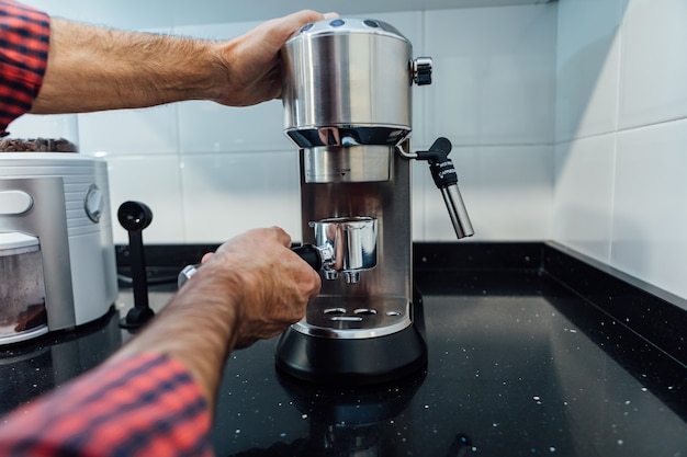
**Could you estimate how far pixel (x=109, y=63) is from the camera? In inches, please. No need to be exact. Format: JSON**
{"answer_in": 21}

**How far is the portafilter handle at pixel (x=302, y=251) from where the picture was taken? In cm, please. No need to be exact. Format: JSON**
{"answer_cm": 48}

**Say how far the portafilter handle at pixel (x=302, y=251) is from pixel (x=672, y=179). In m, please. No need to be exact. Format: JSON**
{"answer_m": 0.34}

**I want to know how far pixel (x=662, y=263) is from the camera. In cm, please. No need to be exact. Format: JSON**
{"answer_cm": 56}

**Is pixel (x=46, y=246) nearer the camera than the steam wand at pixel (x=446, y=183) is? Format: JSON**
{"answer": false}

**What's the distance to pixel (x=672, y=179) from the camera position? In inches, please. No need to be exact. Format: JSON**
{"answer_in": 21}

